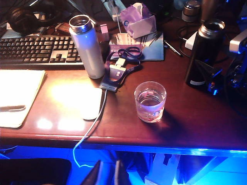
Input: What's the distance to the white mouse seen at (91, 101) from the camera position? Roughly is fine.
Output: 53 cm
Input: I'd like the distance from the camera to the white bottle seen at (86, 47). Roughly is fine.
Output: 49 cm
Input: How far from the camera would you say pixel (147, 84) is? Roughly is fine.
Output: 45 cm
